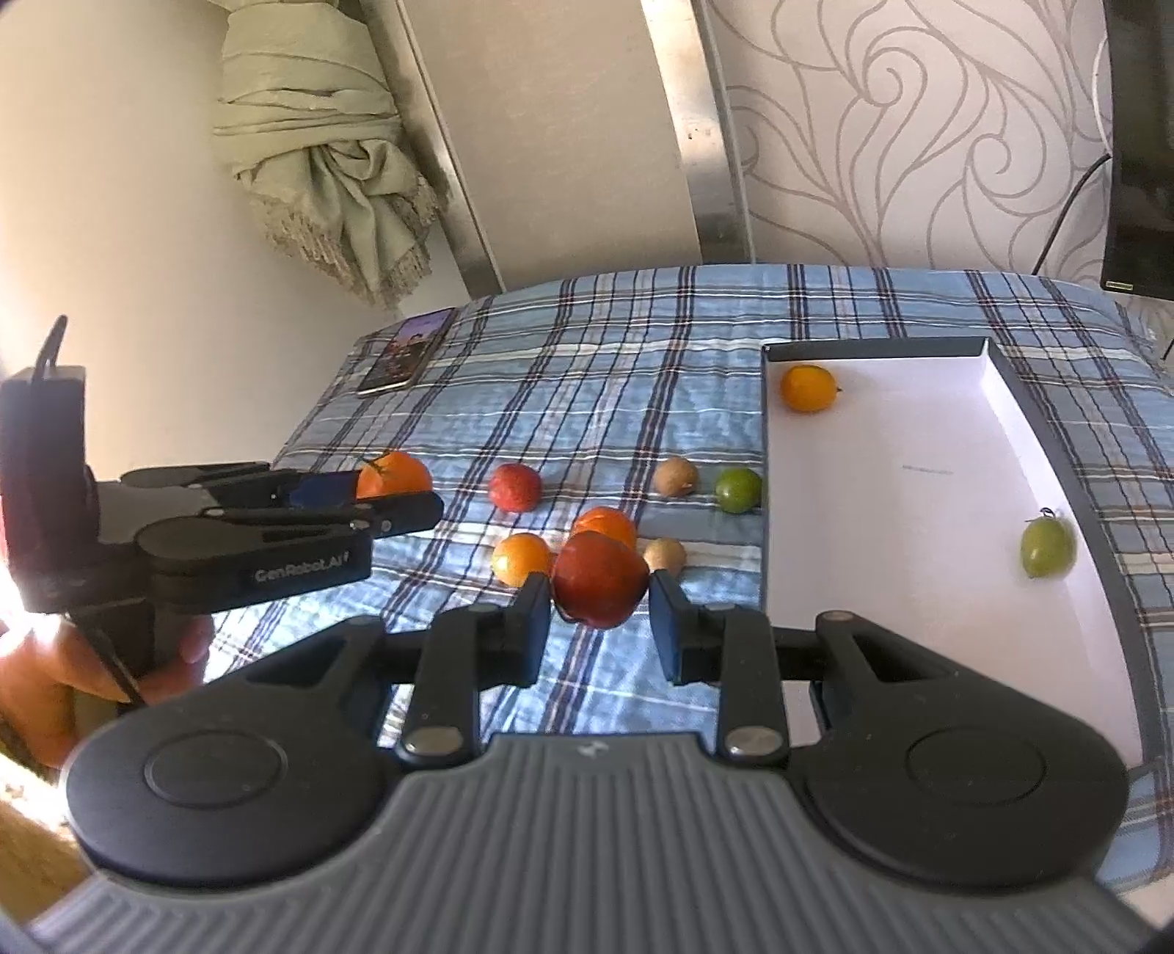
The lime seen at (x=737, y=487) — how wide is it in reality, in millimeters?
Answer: 27
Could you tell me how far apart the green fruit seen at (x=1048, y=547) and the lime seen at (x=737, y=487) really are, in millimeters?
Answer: 178
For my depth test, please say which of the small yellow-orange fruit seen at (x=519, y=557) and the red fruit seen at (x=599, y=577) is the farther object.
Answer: small yellow-orange fruit
